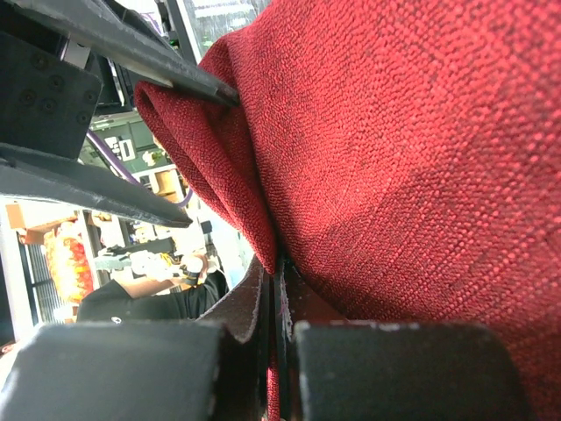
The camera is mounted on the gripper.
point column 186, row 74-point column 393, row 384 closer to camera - point column 393, row 384
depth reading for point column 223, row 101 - 11.9 cm
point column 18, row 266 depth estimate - 320.5 cm
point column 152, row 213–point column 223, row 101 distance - 4.7 cm
